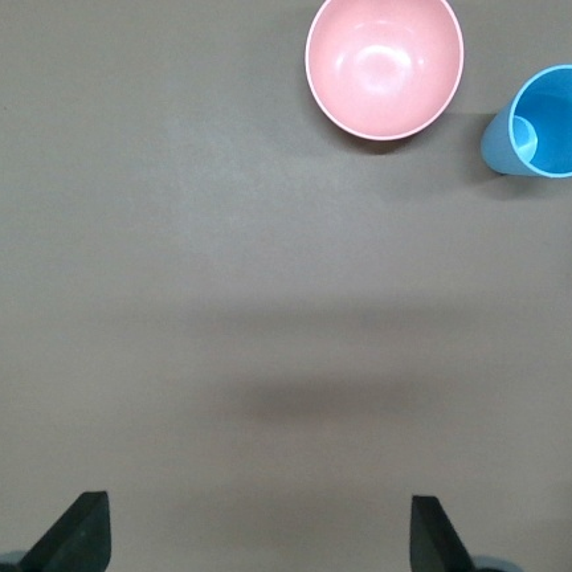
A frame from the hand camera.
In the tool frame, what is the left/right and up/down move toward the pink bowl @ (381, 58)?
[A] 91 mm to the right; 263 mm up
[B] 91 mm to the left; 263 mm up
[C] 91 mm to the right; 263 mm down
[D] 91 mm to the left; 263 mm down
[A] 91 mm to the right; 263 mm up
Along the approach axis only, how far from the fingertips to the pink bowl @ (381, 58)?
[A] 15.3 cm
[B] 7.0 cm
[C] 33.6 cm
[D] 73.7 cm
[C] 33.6 cm
